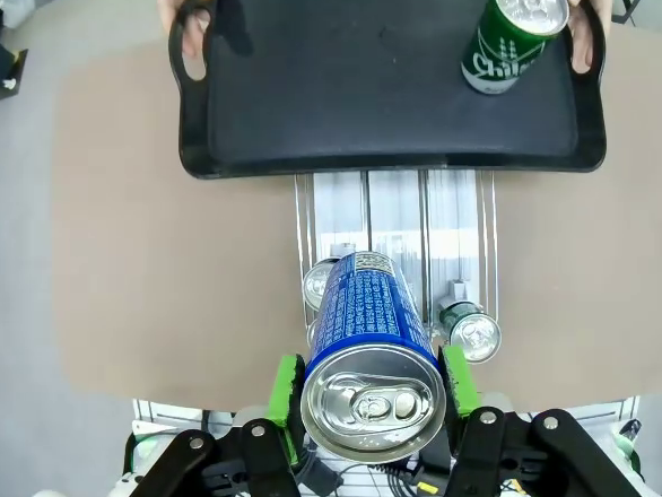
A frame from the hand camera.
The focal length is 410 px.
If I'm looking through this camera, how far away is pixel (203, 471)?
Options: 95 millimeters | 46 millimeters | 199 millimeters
95 millimeters
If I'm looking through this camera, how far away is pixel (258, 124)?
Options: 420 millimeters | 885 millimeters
420 millimeters
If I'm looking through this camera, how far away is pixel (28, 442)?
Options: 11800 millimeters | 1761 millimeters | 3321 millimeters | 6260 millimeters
1761 millimeters
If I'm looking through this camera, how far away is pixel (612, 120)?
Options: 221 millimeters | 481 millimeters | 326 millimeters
481 millimeters
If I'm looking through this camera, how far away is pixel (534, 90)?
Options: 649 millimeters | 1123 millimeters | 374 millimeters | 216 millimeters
374 millimeters
